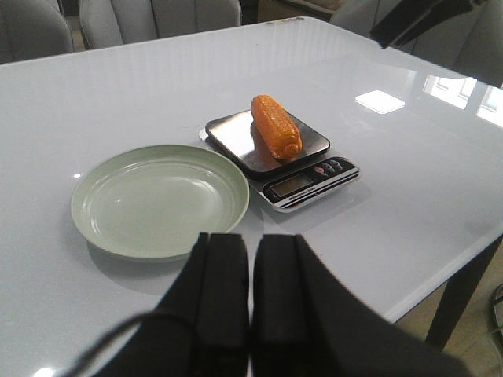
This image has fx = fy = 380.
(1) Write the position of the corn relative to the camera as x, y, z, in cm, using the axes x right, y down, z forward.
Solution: (3.4, -4.6, 47.2)
